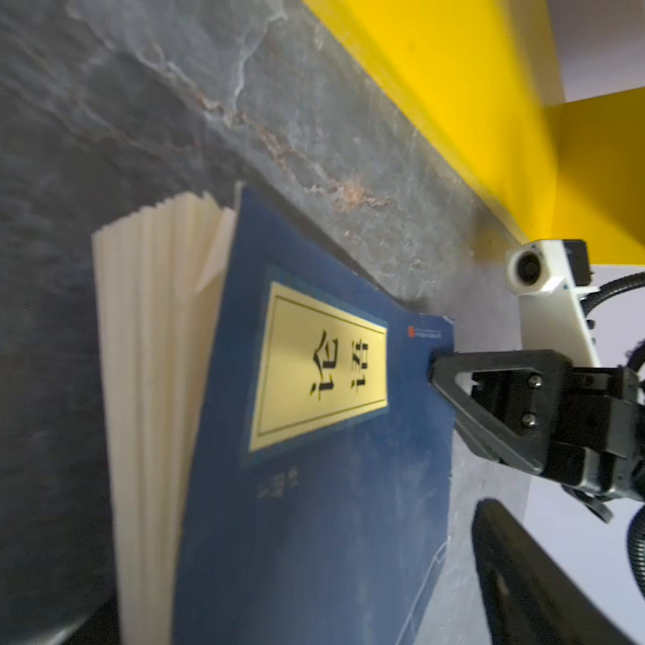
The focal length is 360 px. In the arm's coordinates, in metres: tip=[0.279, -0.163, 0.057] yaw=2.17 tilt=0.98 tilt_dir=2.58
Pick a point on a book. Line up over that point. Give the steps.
Book: at (281, 422)
Going straight down, the gripper lands at: (229, 472)
Gap right in the image ≈ -0.010 m, ignoring height (the point only appears right of the landing spot because of the viewpoint)
Gap up in the image ≈ 0.028 m
Image right, in the arm's axes = (cos(yaw), sin(yaw)) = (cos(2.17), sin(2.17)) = (-0.564, 0.826)
Image up, in the arm's axes = (-sin(yaw), cos(yaw)) = (-0.826, -0.564)
Move = gap right · image right + gap up · image up = -0.010 · (-0.564, 0.826) + 0.028 · (-0.826, -0.564) = (-0.017, -0.024) m
New position = tip + move = (0.279, -0.163) + (-0.017, -0.024) = (0.262, -0.187) m
Length of the move = √((-0.017)² + (-0.024)²) = 0.029 m
Lined up before moving (within 0.02 m)? 0.029 ≥ 0.02, so no
